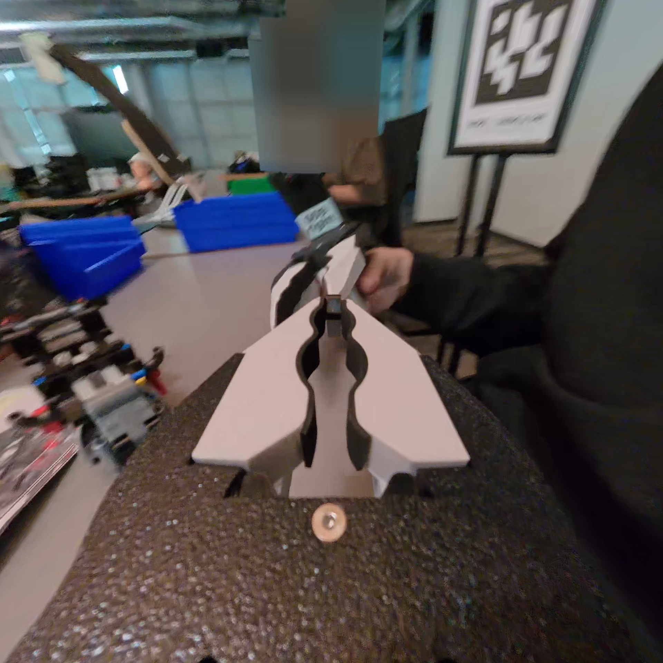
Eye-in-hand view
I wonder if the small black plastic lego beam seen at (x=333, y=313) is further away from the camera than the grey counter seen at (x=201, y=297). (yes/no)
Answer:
No.
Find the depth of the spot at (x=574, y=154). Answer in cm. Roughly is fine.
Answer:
227 cm.
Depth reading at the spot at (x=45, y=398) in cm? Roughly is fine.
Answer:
17 cm.
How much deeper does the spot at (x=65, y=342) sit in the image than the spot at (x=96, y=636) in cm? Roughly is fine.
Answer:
18 cm.
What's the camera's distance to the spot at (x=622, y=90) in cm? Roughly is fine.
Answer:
192 cm.
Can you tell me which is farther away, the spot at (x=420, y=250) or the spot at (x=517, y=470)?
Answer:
The spot at (x=420, y=250).
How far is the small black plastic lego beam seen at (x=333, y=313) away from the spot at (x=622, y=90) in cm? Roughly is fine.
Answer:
316 cm.
